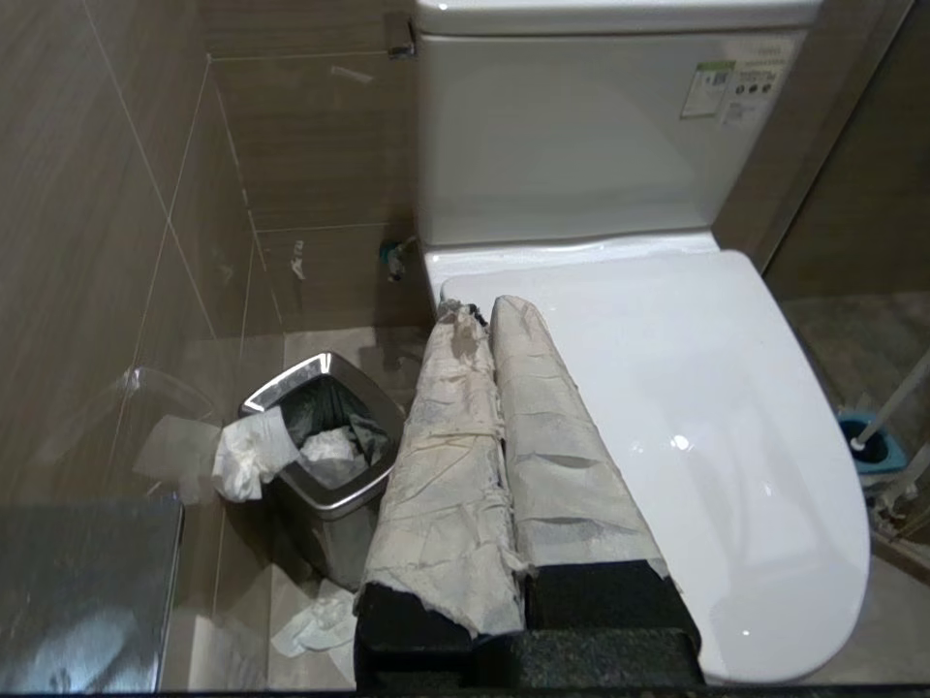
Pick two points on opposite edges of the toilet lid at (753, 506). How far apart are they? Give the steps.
Real size ≈ 46.0 cm
Endpoints: (586, 264), (846, 639)
Size in the image = sqrt((846 - 586)^2 + (639 - 264)^2) = 456 px
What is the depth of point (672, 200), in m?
0.807
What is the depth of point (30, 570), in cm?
29.6
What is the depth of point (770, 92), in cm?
69.7
